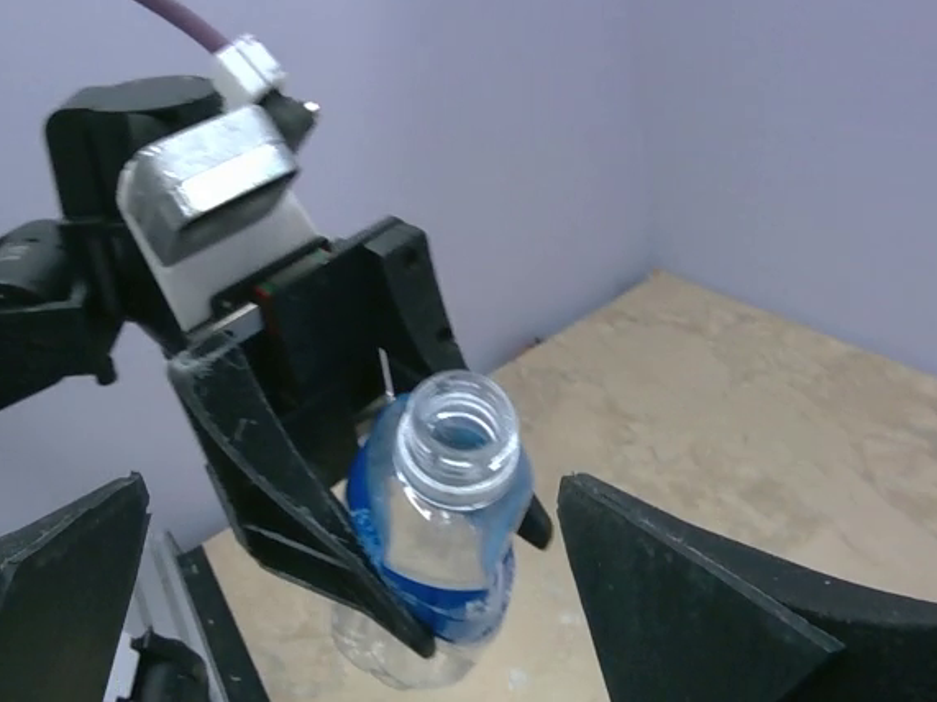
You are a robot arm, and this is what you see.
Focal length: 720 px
The left-right offset of the bottle with respect to the end effector is 2.2 cm to the right.
Only counting the approach direction, the bottle is forward of the fingertip plane by 2.0 cm.
